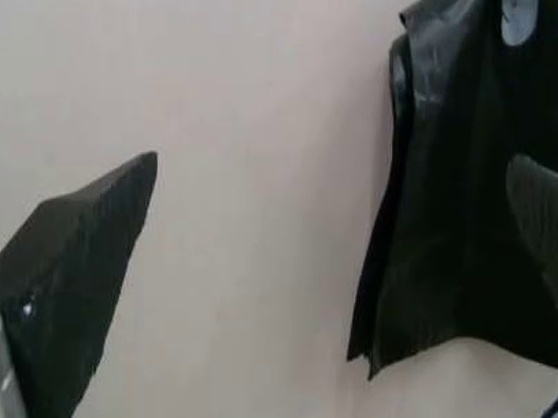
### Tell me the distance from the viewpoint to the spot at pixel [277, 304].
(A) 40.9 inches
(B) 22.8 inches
(B) 22.8 inches

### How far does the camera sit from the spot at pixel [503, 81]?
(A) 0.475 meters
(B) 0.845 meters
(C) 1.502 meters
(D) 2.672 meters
(A) 0.475 meters

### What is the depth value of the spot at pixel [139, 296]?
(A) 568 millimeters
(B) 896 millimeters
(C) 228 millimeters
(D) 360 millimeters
(A) 568 millimeters

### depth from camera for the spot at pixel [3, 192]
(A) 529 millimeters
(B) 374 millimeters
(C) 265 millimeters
(A) 529 millimeters

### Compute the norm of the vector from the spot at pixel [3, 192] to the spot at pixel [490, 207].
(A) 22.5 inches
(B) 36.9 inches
(A) 22.5 inches

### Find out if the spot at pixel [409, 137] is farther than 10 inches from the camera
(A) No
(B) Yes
(B) Yes

